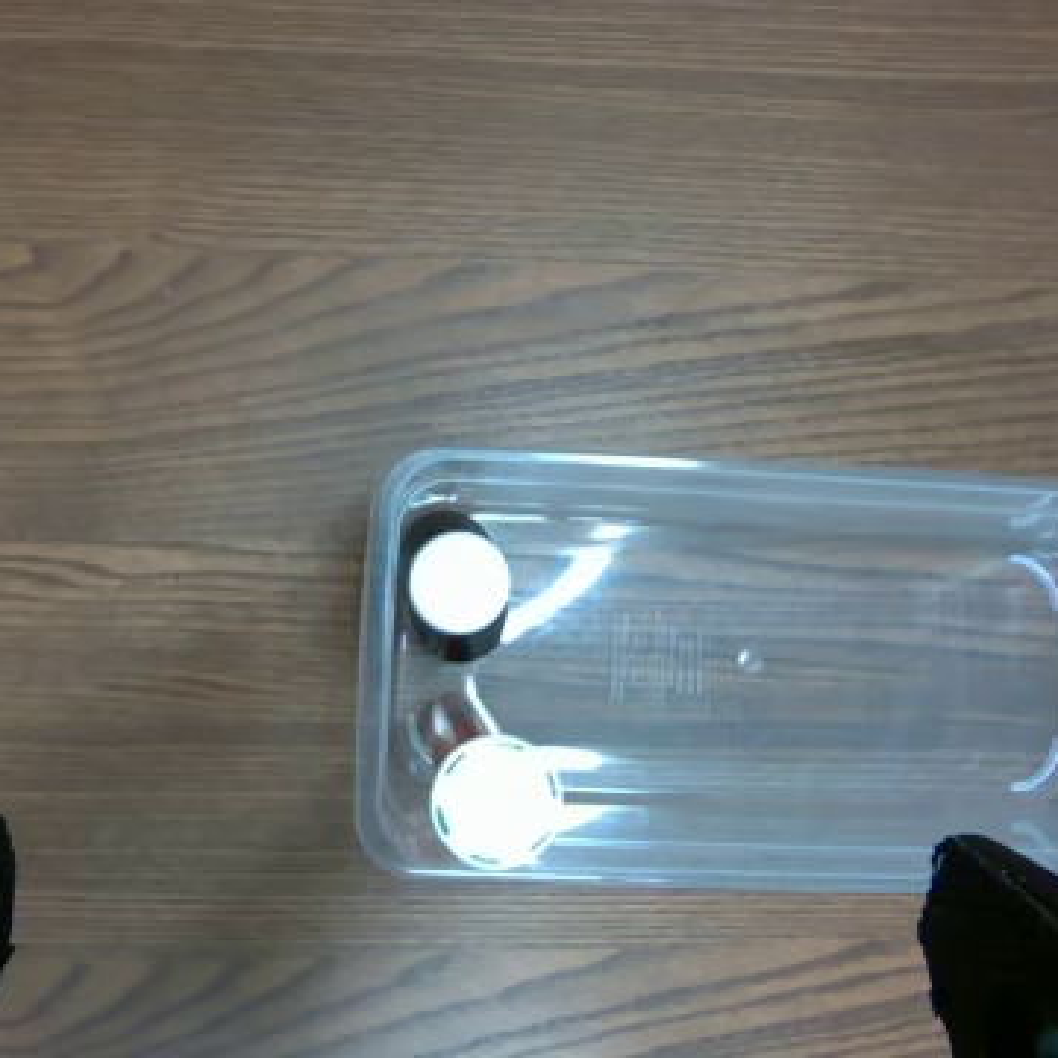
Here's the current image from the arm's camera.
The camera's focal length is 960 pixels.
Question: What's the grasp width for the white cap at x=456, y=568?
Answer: About 2.9 cm across.

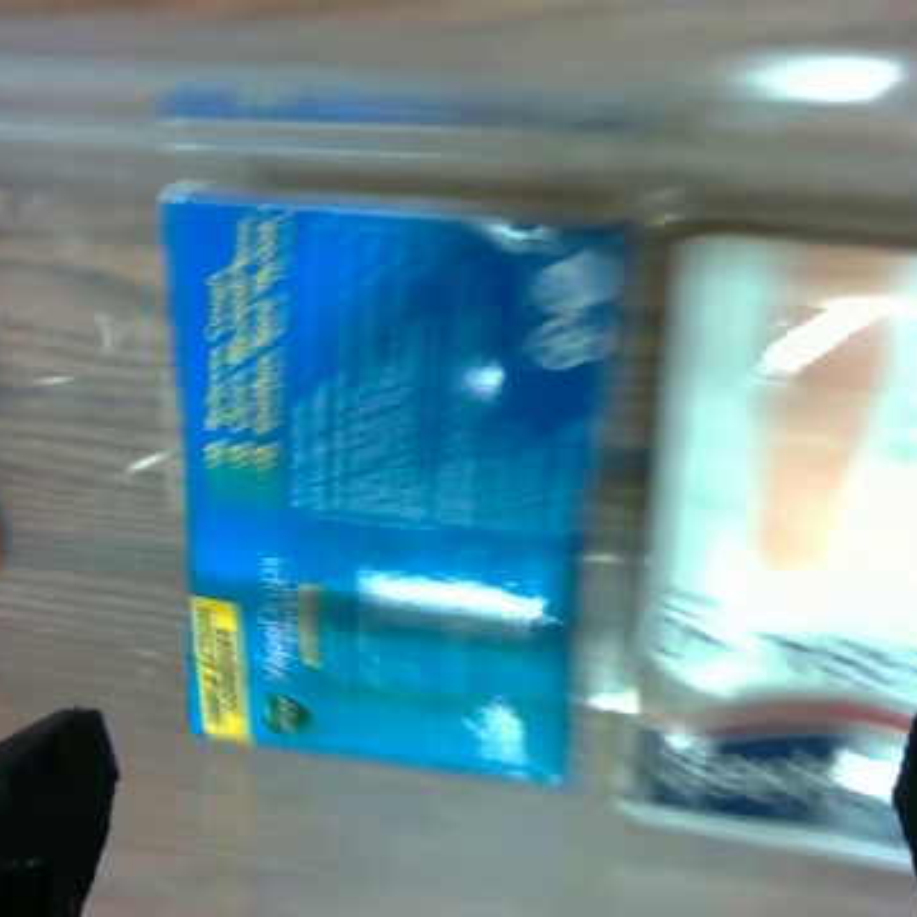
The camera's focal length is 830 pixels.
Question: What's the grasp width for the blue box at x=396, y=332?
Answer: About 7.5 cm across.

